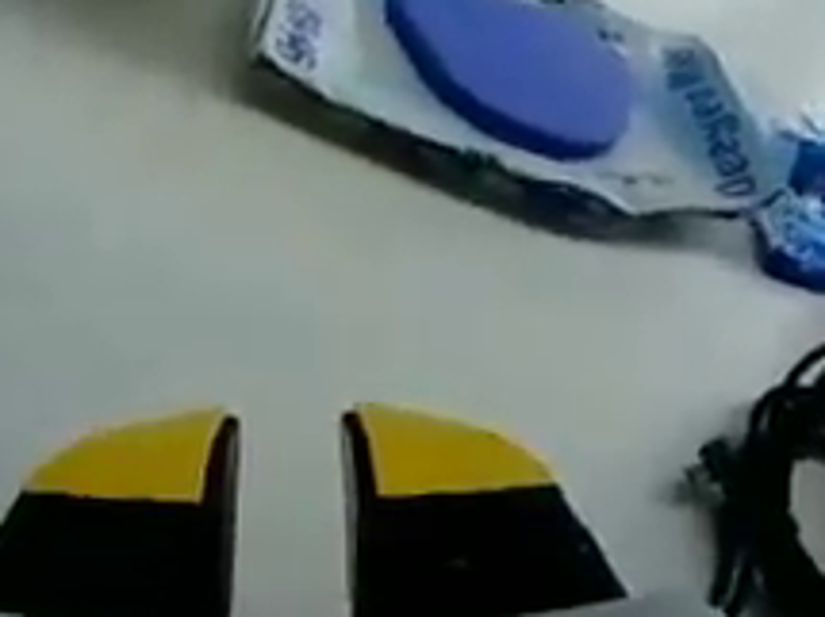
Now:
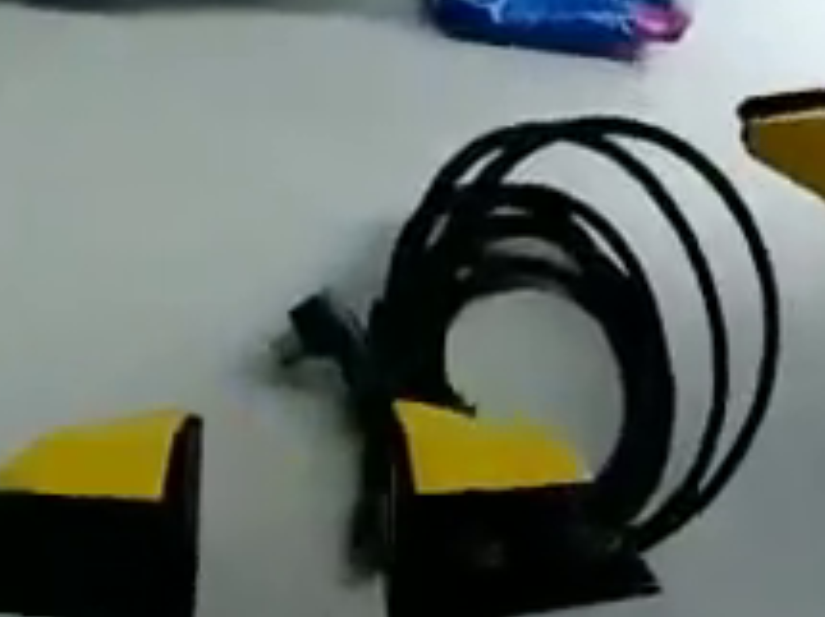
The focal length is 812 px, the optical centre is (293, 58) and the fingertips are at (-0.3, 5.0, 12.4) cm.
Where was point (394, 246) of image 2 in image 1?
[747, 428]
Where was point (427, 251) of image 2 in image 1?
[761, 434]
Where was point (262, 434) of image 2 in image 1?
[664, 539]
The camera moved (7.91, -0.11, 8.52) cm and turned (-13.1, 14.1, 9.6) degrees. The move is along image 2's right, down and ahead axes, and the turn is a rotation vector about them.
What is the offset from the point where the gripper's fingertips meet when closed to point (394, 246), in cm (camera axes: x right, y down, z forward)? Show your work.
Match in image 1: (747, 428)
Lens distortion: too large to triangulate
Depth ≈ 17.9 cm
Right of the camera ≈ 2.3 cm
Down from the camera ≈ 4.3 cm
Offset = (right, down, depth) - fingertips = (2.3, 4.3, 17.9) - (-0.3, 5.0, 12.4) = (2.6, -0.7, 5.5) cm
Between the fingers? no
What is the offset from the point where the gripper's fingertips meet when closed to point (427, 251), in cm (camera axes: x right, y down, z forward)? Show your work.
Match in image 1: (761, 434)
Lens distortion: too large to triangulate
Depth ≈ 17.8 cm
Right of the camera ≈ 3.0 cm
Down from the camera ≈ 4.4 cm
Offset = (right, down, depth) - fingertips = (3.0, 4.4, 17.8) - (-0.3, 5.0, 12.4) = (3.3, -0.6, 5.4) cm
Between the fingers? no
